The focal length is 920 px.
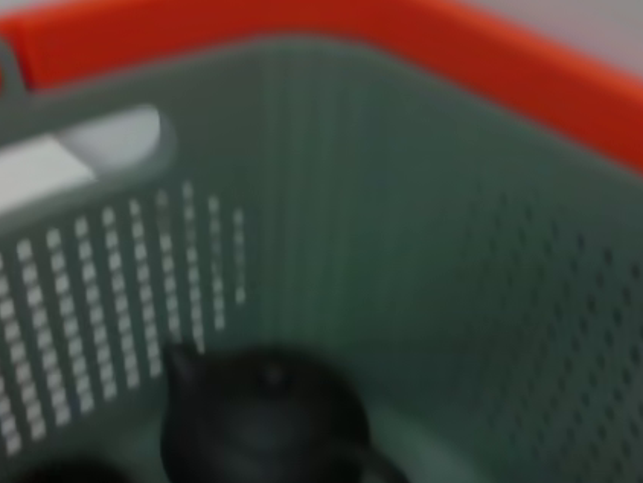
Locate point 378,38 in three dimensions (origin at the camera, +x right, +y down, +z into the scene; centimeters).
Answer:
(2.0, -6.9, 31.7)

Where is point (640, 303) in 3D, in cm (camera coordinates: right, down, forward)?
(9.9, 1.9, 28.3)

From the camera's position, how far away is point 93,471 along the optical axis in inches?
14.16

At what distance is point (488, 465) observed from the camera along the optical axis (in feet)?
1.22

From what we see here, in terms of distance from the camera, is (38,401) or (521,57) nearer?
(521,57)

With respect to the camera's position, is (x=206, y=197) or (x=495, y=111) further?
(x=206, y=197)

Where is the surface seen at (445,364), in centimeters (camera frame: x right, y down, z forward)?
(4.9, 4.9, 36.4)

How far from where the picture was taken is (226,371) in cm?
36.2

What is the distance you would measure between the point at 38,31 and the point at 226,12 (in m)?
0.06

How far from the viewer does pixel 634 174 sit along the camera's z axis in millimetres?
270

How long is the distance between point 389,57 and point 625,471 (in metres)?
0.17

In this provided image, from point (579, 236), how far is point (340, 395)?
119 mm

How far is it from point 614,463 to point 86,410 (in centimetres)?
20.0

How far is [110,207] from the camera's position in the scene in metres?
0.32

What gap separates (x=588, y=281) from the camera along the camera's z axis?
0.29 m

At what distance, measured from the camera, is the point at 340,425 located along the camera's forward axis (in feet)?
1.15

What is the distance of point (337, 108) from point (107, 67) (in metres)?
0.08

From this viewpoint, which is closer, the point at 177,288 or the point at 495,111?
the point at 495,111

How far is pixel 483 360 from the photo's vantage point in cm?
34.6

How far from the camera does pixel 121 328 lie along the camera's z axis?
0.35m
